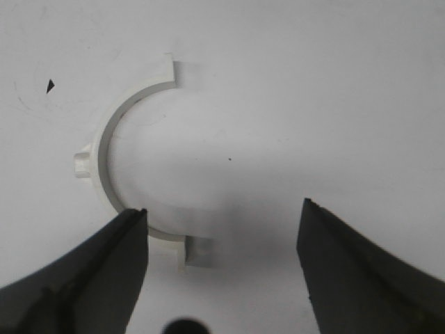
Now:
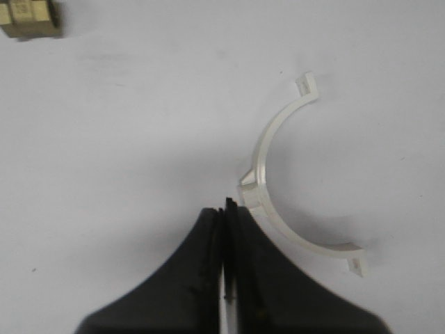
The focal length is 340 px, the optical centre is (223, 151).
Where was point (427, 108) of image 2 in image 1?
out of view
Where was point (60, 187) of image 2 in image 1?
[271, 92]
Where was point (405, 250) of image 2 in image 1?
out of view
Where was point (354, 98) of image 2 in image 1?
out of view
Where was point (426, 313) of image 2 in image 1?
out of view
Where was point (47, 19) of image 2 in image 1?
out of view
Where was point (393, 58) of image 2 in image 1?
out of view
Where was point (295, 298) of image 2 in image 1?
on the gripper
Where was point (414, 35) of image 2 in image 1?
out of view
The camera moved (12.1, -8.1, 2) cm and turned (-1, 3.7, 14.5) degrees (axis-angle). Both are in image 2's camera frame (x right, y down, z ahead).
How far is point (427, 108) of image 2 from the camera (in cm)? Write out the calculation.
Same point in image 1: out of view, so can't triangulate
Depth: about 27.1 cm
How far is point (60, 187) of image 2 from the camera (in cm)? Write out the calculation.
Same point in image 1: (271, 92)
Lens distortion: small
With the camera's turn undone = (271, 92) rotated by (1, -3.7, -14.5) degrees = (232, 79)
Disparity in x = 232 - 60 = 172 px
Pixels from centre = 232 - 223 = 9 px
Depth = (focal length * move right - pixels from centre * move ahead) / disparity = (340 * 12.1 - 9 * 2) / 172 = (4114 - 18) / 172 = 4096 / 172 = 23.8 cm
